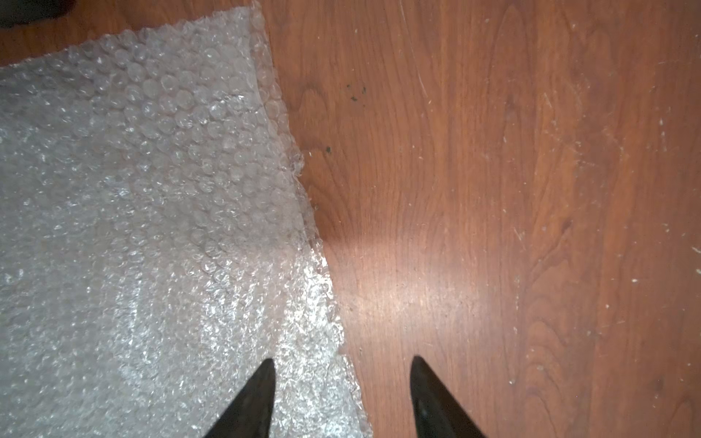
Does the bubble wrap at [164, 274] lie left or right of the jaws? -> left
